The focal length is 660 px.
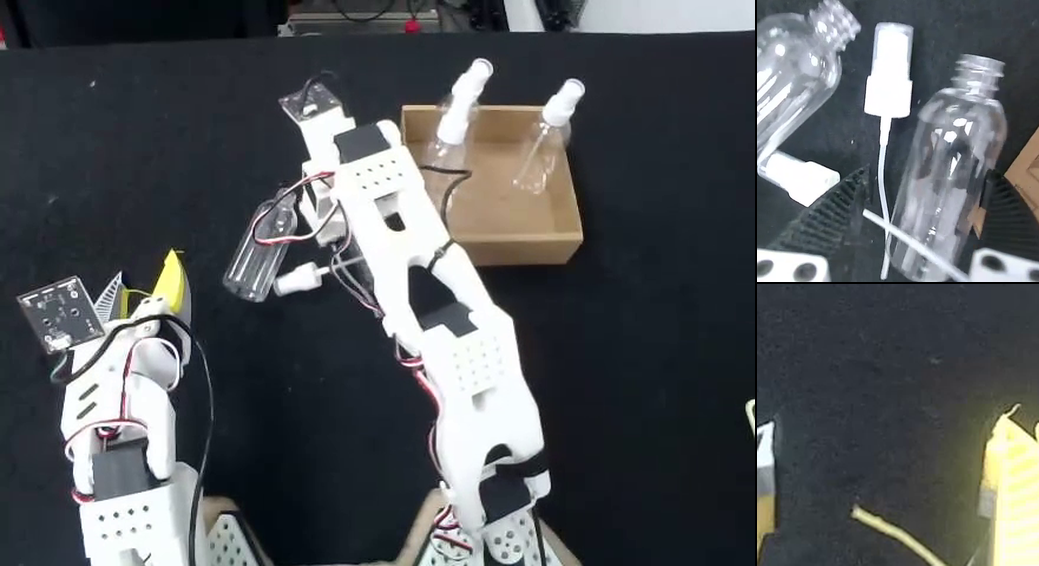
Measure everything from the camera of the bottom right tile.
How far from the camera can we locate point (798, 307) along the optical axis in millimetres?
309

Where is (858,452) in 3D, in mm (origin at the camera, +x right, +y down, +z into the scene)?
(-16, 11, 268)

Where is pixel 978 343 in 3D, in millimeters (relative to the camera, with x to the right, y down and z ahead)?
(40, -40, 328)

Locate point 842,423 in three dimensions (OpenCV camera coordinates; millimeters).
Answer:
(-23, -1, 275)

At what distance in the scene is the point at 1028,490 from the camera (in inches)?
4.60

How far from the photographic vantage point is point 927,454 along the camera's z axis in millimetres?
277

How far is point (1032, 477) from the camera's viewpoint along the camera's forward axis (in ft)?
0.394

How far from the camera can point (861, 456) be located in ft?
0.877

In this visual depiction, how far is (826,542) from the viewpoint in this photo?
0.791ft

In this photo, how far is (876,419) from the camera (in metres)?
0.281

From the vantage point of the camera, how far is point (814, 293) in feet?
1.045

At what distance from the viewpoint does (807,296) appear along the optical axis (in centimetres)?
31.6
